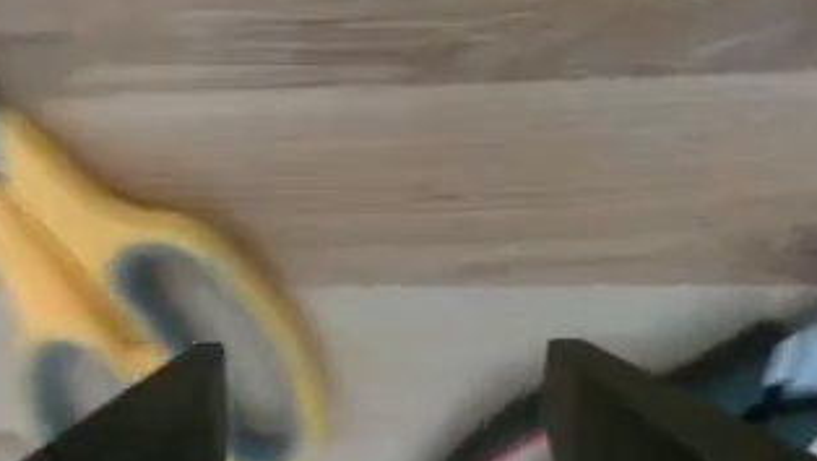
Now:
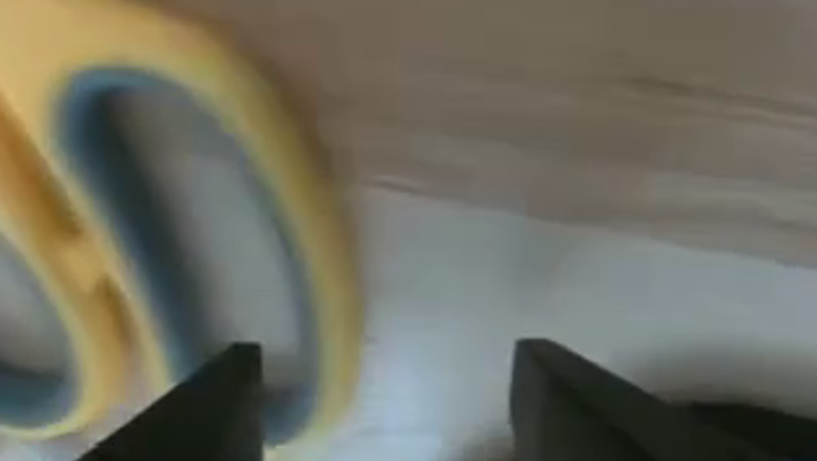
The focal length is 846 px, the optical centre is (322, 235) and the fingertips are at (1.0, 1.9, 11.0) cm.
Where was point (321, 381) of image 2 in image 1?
[302, 421]
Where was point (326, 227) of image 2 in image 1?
[281, 315]
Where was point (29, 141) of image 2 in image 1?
[105, 296]
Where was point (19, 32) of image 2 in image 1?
[92, 239]
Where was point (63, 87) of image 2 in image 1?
[118, 262]
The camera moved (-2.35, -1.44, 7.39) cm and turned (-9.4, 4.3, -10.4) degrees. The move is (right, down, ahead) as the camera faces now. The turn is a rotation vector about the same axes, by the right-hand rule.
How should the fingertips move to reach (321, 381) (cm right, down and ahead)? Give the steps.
In image 1: (302, 421)
Lens distortion: small
Corrected for the turn = (302, 421) rotated by (9.4, -4.3, 10.4) degrees = (219, 268)
Disparity in y = 268 - 381 = -113 px
Pixels from centre = 268 - 235 = 33 px
Depth = (focal length * move down - pixels from centre * move ahead) / disparity = (846 * (-1.44) - 33 * 7.39) / (-113) = (-1218.24 - 243.87) / (-113) = -1462.11 / (-113) = 12.9 cm
Right of the camera = (x - centre x) * depth / focal length = (321 - 322) * 12.9 / 846 = 0.0 cm
Down from the camera = (y - centre y) * depth / focal length = (381 - 235) * 12.9 / 846 = 2.2 cm
From the fingertips = (right, down, depth) - fingertips = (0.0, 2.2, 12.9) - (1.0, 1.9, 11.0) = (-1.0, 0.3, 1.9) cm
If I closed now, would that point be between the fingertips? no
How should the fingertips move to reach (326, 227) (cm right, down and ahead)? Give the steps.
In image 1: (281, 315)
Lens distortion: small
Corrected for the turn = (281, 315) rotated by (9.4, -4.3, 10.4) degrees = (216, 162)
Disparity in x = 216 - 326 = -110 px
Pixels from centre = 216 - 322 = -106 px
Depth = (focal length * move right - pixels from centre * move ahead) / disparity = (846 * (-2.35) - (-106) * 7.39) / (-110) = (-1988.1 - (-783.34)) / (-110) = -1204.76 / (-110) = 11.0 cm
Right of the camera = (x - centre x) * depth / focal length = (326 - 322) * 11.0 / 846 = 0.1 cm
Down from the camera = (y - centre y) * depth / focal length = (227 - 235) * 11.0 / 846 = -0.1 cm
From the fingertips = (right, down, depth) - fingertips = (0.1, -0.1, 11.0) - (1.0, 1.9, 11.0) = (-0.9, -2.0, 0.0) cm
If I closed now, would that point be between the fingertips? no
